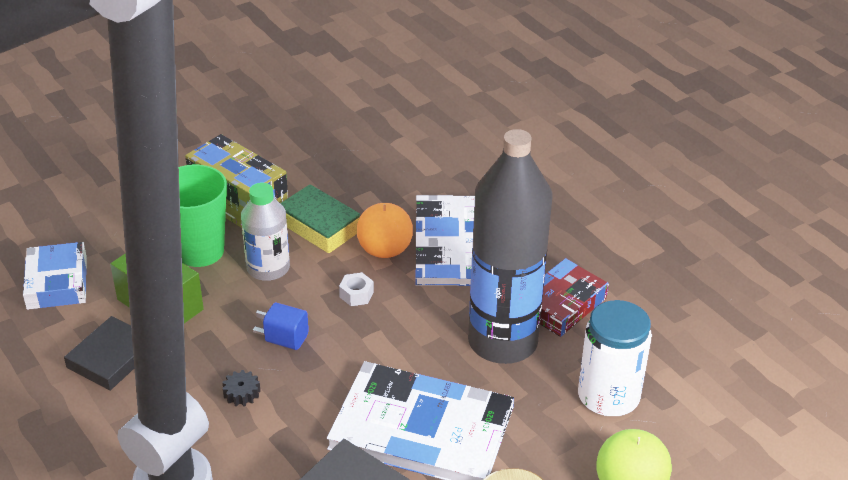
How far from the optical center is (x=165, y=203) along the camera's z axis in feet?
3.572

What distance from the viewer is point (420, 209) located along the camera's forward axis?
177.0cm

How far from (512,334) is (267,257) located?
341 mm

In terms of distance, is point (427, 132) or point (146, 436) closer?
point (146, 436)

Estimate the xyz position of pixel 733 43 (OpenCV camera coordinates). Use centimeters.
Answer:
(51.5, -32.7, 212.7)

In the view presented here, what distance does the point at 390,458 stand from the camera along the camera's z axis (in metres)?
1.440

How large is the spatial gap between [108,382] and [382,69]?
76.3cm

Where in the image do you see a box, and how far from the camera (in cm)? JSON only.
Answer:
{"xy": [569, 296], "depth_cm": 161.8}

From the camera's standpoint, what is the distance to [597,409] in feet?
4.910

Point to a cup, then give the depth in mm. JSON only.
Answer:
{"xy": [204, 218], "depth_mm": 1632}

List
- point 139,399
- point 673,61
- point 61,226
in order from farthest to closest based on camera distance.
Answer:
point 673,61
point 61,226
point 139,399

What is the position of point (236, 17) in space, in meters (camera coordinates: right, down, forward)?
(-0.319, -0.378, 2.173)

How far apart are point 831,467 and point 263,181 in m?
0.801

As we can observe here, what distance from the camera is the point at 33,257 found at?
5.461ft

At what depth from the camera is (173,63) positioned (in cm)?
100.2

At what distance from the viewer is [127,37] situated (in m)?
0.962

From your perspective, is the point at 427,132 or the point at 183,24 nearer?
the point at 427,132

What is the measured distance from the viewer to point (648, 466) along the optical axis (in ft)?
4.473

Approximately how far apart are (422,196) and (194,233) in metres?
0.331
